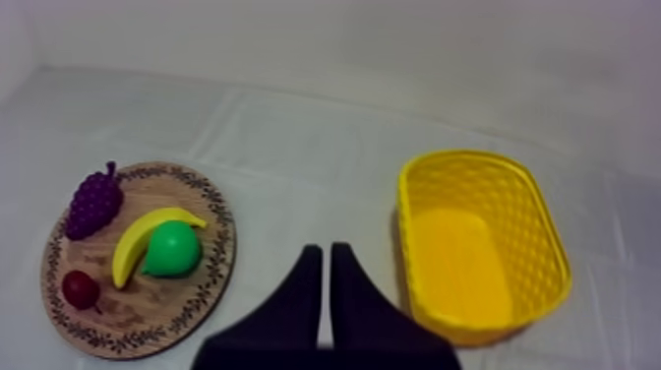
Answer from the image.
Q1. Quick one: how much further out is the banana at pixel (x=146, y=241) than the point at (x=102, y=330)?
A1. 2.6 in.

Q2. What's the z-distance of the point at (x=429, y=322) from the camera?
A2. 13.0 in.

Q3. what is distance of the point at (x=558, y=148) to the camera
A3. 23.8 in.

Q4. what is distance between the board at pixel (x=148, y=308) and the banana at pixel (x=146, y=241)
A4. 3.5 in.

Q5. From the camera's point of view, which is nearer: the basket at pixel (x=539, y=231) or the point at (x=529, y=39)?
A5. The basket at pixel (x=539, y=231).

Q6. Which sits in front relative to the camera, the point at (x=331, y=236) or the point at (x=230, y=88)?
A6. The point at (x=331, y=236).

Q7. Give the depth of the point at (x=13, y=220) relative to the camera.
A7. 18.8 in.

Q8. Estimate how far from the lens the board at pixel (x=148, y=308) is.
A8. 16.1 in.

